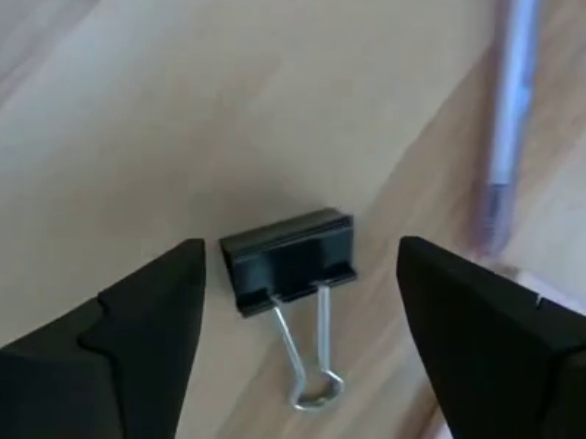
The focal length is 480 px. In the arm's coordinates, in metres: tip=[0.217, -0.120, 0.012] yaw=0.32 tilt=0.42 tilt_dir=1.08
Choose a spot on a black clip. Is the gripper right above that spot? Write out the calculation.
Black clip: at (286, 260)
Going straight down, the gripper lands at: (287, 250)
Gap right in the picture ≈ 0.000 m
Gap up in the picture ≈ -0.003 m
Picture right, in the arm's axes = (cos(yaw), sin(yaw)) = (cos(0.32), sin(0.32)) = (0.949, 0.315)
Picture up, in the arm's axes = (-sin(yaw), cos(yaw)) = (-0.315, 0.949)
Move = gap right × picture right + gap up × picture up = 0.000 × (0.949, 0.315) + (-0.003) × (-0.315, 0.949) = (0.001, -0.003) m
Target = tip + move = (0.217, -0.120) + (0.001, -0.003) = (0.218, -0.123) m
Length of the move = √(0.001² + (-0.003)²) = 0.003 m
Lined up (within 0.02 m)? 0.003 < 0.02, so yes
